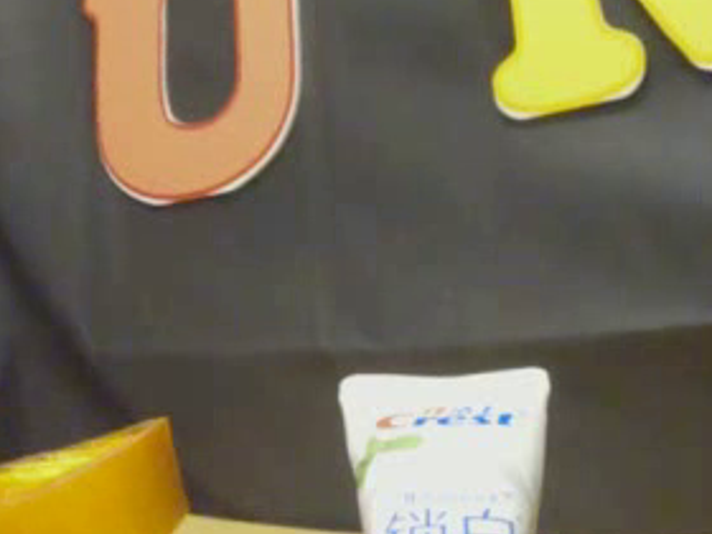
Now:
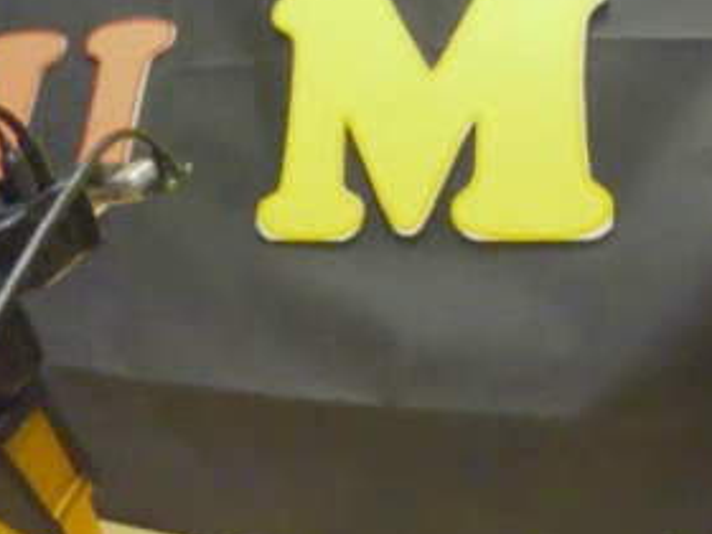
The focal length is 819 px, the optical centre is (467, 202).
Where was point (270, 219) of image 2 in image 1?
[514, 91]
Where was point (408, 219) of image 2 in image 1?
[711, 47]
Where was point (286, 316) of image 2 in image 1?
[567, 222]
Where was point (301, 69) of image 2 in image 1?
out of view
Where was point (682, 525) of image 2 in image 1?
out of view
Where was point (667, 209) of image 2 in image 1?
out of view
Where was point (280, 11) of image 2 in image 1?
out of view
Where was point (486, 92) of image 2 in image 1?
out of view
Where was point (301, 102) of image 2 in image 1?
out of view
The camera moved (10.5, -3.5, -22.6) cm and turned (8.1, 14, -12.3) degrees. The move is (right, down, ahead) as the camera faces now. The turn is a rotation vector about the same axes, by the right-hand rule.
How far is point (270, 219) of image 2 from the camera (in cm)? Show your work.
In image 1: (514, 91)
Lens distortion: too large to triangulate
Depth by eye ≈ 80.5 cm
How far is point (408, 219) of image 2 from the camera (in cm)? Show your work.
In image 1: (711, 47)
Lens distortion: too large to triangulate
Depth by eye ≈ 76.8 cm
